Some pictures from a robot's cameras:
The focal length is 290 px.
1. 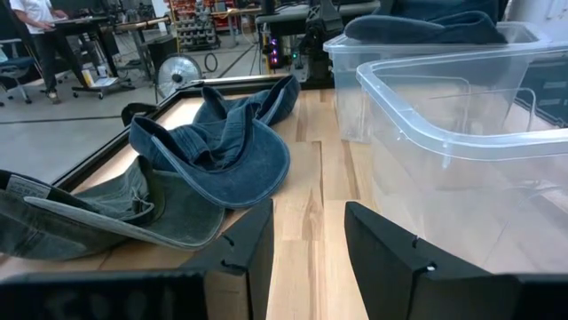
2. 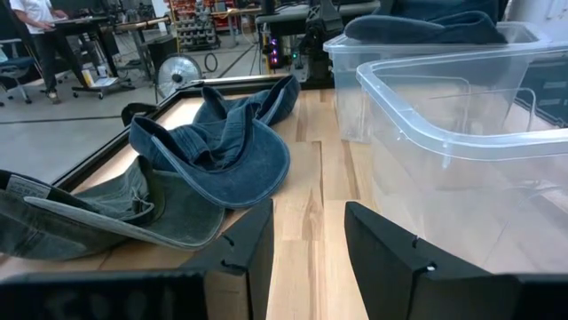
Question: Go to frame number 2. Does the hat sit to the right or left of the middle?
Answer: left

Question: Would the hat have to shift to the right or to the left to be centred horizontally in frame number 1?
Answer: right

